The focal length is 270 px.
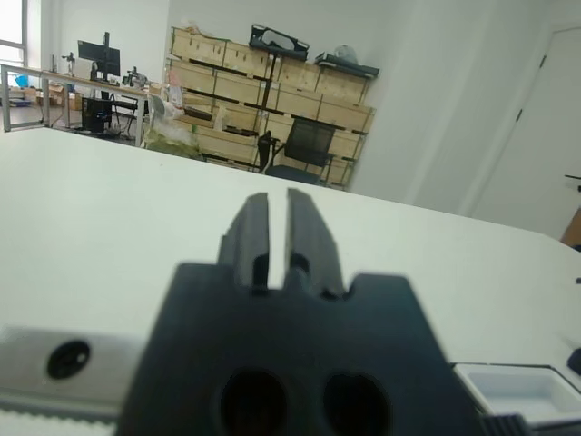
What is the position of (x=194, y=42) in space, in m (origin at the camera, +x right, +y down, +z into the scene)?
(-0.657, -1.458, 2.199)

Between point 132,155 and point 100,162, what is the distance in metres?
0.086

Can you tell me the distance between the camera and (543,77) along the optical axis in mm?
2186

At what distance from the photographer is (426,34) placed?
226.2cm

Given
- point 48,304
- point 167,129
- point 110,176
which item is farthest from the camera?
point 167,129

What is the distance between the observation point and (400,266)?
0.351 meters

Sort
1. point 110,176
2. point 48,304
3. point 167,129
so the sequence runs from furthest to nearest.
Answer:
point 167,129 > point 110,176 > point 48,304

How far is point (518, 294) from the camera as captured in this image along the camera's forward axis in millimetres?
352

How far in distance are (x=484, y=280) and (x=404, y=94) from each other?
8.348 feet

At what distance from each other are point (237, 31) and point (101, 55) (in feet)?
4.770

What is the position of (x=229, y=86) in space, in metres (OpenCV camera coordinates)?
(-0.387, -1.132, 2.285)

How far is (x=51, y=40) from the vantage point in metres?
2.874

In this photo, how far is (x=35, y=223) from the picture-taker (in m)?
0.255

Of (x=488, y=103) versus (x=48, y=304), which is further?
(x=488, y=103)

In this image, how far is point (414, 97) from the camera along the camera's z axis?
95.72 inches

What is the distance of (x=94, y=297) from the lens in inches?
7.42

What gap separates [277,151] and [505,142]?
2.184 metres

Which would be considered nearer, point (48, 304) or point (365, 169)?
point (48, 304)

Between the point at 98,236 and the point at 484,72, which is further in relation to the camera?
the point at 484,72

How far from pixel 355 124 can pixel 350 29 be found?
0.859m

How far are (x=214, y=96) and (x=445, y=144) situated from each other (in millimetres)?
2197

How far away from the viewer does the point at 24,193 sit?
30.6cm

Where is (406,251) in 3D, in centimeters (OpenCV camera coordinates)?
(20.2, 4.9, 41.0)
